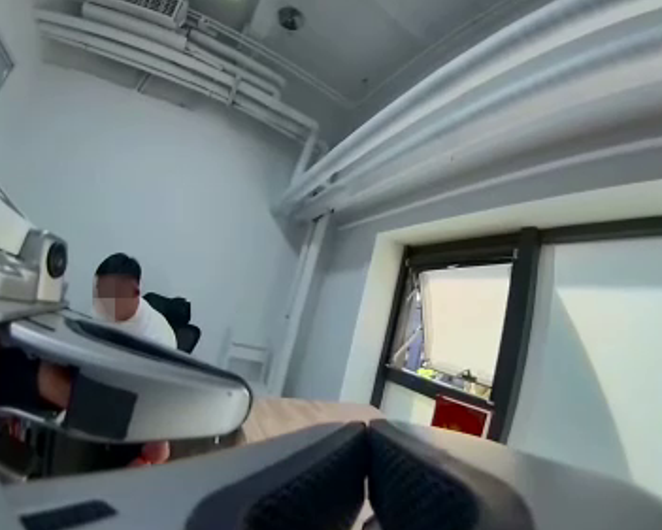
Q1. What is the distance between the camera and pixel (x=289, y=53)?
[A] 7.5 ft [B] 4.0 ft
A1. A

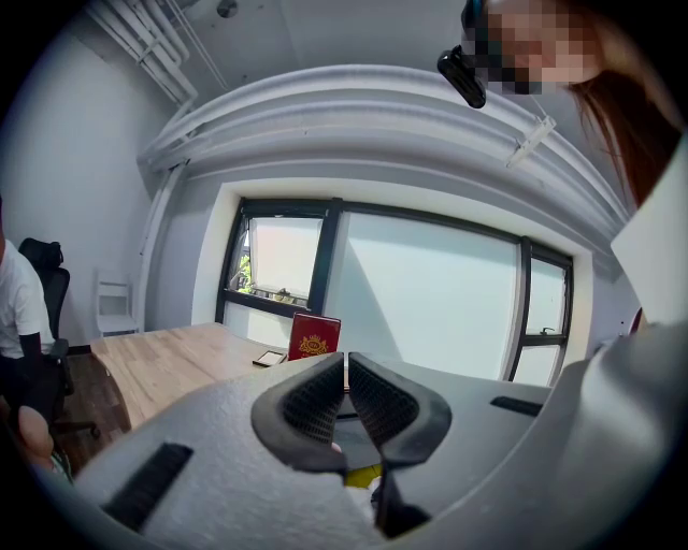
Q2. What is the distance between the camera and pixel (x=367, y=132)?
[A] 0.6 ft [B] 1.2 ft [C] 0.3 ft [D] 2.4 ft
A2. D

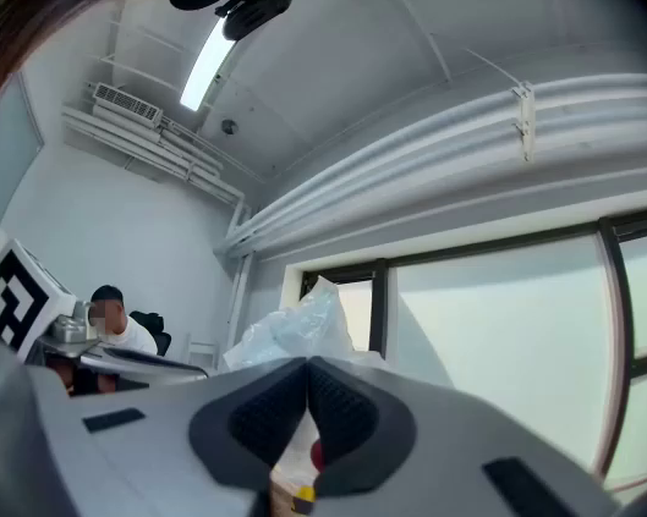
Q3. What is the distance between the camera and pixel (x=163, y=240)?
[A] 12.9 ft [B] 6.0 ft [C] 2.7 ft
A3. B

